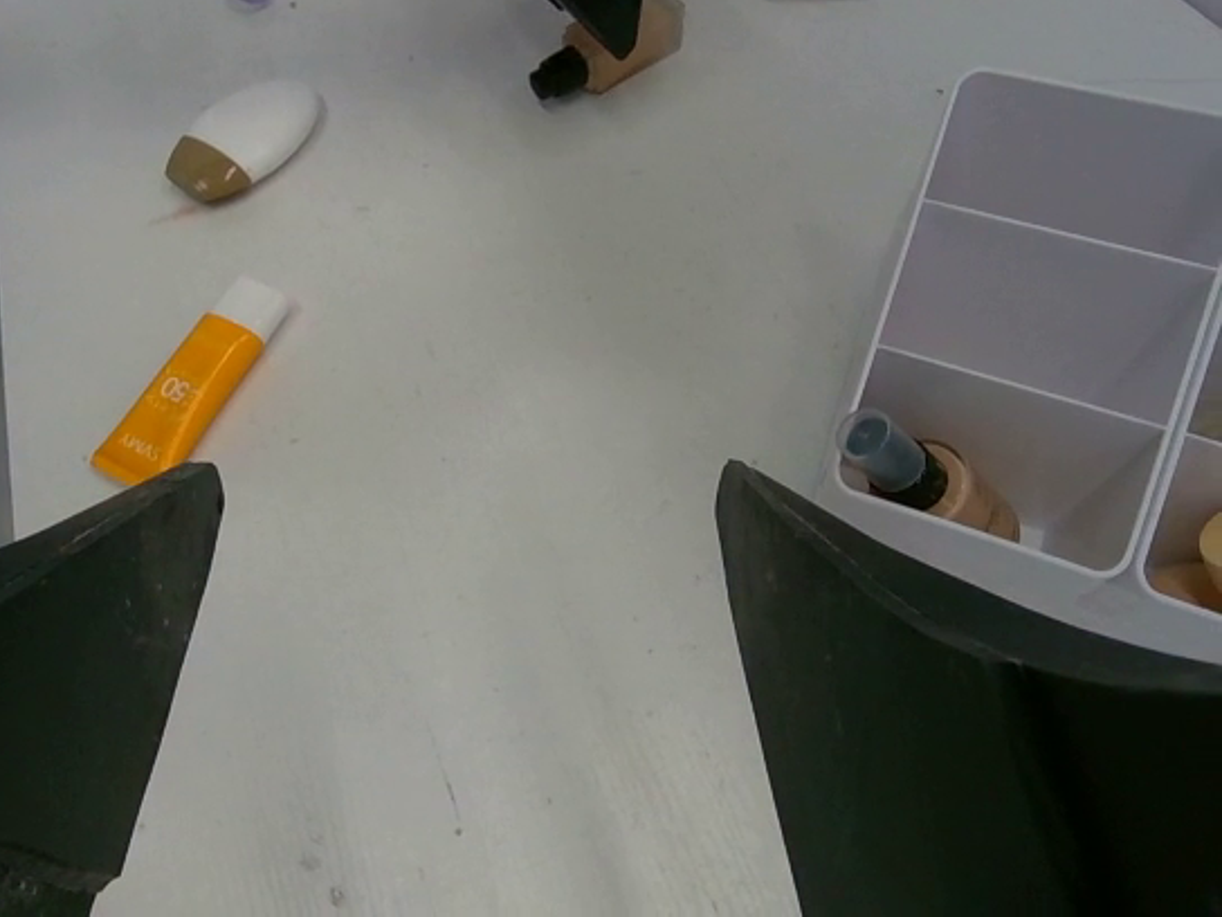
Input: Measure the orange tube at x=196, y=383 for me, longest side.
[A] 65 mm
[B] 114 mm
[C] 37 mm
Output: [B]
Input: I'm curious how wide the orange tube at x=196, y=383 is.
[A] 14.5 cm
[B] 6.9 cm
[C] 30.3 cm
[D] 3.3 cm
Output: [D]
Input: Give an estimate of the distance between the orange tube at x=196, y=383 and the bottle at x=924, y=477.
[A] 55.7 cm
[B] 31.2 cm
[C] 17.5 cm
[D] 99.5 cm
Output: [B]
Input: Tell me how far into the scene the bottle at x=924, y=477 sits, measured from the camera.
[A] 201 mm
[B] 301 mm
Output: [B]
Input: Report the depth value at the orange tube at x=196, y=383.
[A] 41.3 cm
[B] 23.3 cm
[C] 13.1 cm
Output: [A]
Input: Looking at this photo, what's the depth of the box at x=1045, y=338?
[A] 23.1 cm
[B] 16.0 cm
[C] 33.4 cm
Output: [C]
